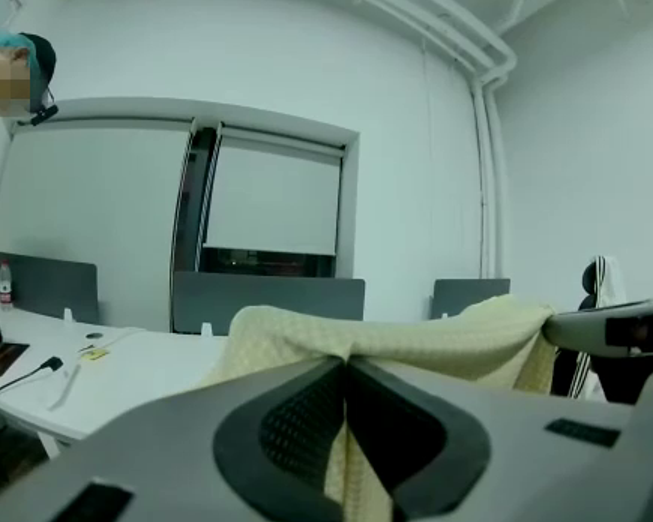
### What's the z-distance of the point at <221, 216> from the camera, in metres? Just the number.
1.06

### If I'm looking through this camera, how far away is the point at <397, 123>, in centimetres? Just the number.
116

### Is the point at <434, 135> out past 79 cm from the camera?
Yes.

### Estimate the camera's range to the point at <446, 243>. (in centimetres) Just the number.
129

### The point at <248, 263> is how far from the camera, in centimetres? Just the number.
113

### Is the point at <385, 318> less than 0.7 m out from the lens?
No.

